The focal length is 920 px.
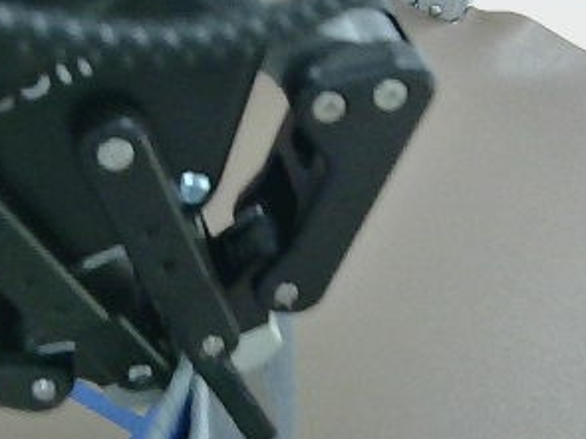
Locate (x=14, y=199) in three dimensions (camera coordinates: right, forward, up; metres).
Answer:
(-0.044, 0.142, 0.003)

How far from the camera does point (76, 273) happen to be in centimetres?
15.8

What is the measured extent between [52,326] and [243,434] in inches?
2.15

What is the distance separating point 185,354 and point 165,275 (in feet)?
0.064

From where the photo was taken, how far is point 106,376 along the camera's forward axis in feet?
0.568

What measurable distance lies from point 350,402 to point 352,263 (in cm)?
8.9

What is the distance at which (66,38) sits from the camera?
0.113 meters

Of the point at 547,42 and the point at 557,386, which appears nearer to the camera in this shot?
the point at 557,386

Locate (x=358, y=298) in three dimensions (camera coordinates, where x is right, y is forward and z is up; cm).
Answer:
(3.7, 53.4, -4.6)

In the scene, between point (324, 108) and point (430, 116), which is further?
point (430, 116)

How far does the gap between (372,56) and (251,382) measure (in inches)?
3.10

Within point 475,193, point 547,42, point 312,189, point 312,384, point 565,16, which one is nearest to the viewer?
point 312,189

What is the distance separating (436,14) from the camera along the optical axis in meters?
0.675

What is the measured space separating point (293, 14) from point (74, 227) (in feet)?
0.171

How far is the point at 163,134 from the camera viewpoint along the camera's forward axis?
5.54 inches

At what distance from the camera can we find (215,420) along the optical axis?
194 millimetres

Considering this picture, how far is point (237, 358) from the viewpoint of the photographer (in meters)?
0.177

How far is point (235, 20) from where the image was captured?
12.6 cm

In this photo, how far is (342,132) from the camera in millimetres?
144

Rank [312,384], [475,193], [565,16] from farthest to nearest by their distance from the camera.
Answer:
[565,16]
[475,193]
[312,384]

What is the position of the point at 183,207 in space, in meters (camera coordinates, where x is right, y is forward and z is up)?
(-0.018, 0.150, 0.002)
